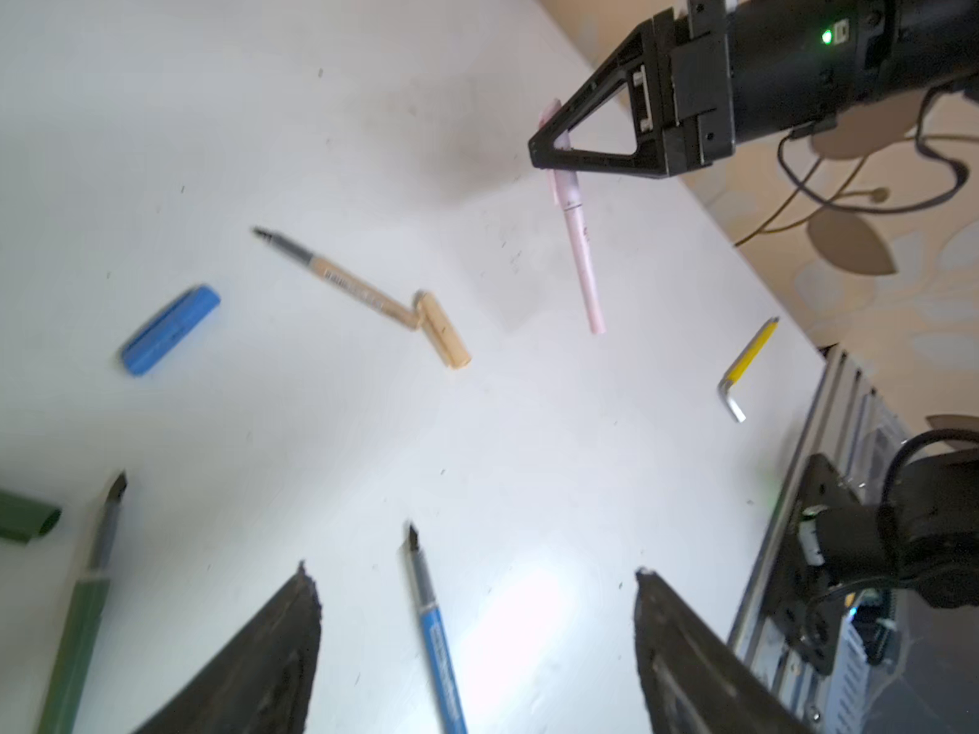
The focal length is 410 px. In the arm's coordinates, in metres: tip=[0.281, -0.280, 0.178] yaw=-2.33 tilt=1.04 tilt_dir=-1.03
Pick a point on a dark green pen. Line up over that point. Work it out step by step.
Dark green pen: at (80, 609)
Where the gripper would land: (350, 609)
Gap right in the image ~ -0.112 m
Gap up in the image ~ 0.001 m
Image right, in the arm's axes = (cos(yaw), sin(yaw)) = (cos(-2.33), sin(-2.33)) = (-0.688, -0.725)
Image up, in the arm's axes = (-sin(yaw), cos(yaw)) = (0.725, -0.688)
Move = gap right * image right + gap up * image up = -0.112 * (-0.688, -0.725) + 0.001 * (0.725, -0.688) = (0.078, 0.081) m
New position = tip + move = (0.281, -0.280) + (0.078, 0.081) = (0.359, -0.199) m
Distance to move = sqrt(0.078**2 + 0.081**2) = 0.112 m
Lined up already (within 0.02 m)? 0.112 >= 0.02, so no
